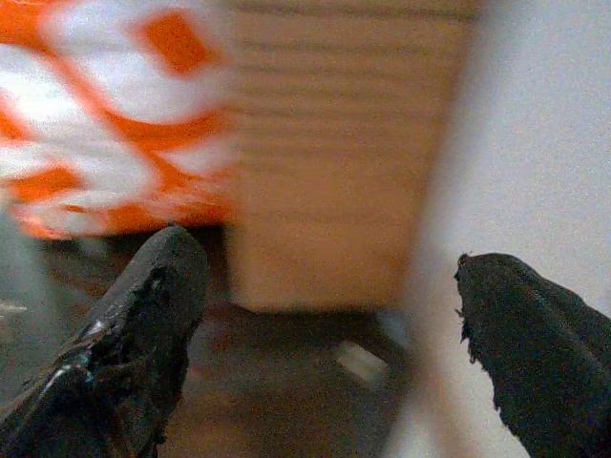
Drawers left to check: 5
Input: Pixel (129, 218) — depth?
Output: 0.458 m
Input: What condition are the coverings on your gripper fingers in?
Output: They look worn, with torn, ragged edges.
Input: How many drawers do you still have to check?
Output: I still have 5 drawers to check.
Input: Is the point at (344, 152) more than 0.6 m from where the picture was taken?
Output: No
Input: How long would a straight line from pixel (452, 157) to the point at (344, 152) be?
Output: 0.078 m
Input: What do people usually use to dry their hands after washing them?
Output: A towel
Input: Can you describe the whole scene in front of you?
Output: Two dark gripper fingers with ragged, worn coverings reach in from the lower left and the right. Beyond them, out of focus, a tan block-like shape with horizontal lines stands beside something patterned in orange and white. The area below is dark, and a pale surface runs down the right side.
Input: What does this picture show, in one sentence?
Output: It shows two black gripper fingers in front of a blurry background with a tan shape, an orange and white pattern and a pale surface.
